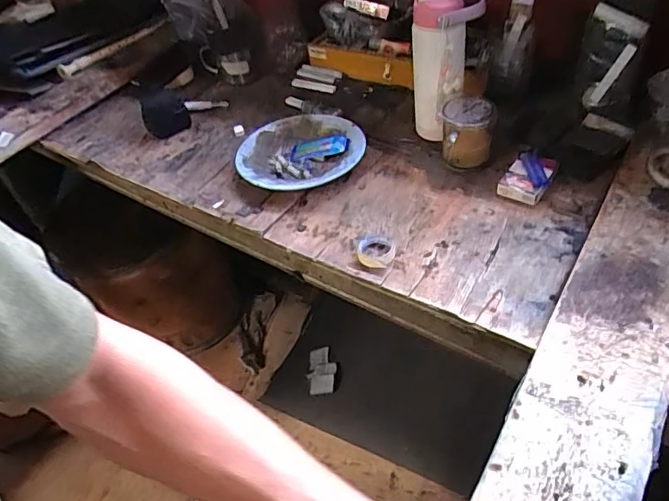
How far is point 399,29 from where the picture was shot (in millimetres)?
961

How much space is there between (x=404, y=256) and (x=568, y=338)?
225 mm

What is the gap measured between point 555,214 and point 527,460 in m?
0.36

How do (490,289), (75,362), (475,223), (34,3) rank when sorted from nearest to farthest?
1. (75,362)
2. (490,289)
3. (475,223)
4. (34,3)

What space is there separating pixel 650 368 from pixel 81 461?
1.49m

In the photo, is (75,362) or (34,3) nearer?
(75,362)

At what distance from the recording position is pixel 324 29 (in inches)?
41.08

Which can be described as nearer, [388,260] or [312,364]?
[388,260]

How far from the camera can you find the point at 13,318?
0.26 meters

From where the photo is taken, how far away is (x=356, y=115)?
36.13 inches

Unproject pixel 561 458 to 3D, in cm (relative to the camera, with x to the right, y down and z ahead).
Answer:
(20.3, 18.6, 45.6)

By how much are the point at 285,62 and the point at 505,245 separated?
66.1 cm

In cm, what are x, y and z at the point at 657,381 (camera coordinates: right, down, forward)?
(31.3, 12.7, 48.7)

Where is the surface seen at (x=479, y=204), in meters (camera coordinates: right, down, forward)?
(0.205, -0.065, 0.728)

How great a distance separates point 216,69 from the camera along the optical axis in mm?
1111

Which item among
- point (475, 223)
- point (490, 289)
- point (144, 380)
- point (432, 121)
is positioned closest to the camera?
point (144, 380)

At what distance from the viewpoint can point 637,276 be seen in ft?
1.89

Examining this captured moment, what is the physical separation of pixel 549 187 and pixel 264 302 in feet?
4.00

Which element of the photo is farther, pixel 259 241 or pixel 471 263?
pixel 259 241

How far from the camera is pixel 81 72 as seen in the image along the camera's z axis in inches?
44.54

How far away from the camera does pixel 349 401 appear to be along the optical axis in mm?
1758

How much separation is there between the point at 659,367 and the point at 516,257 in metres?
0.21

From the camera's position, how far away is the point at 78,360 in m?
0.30
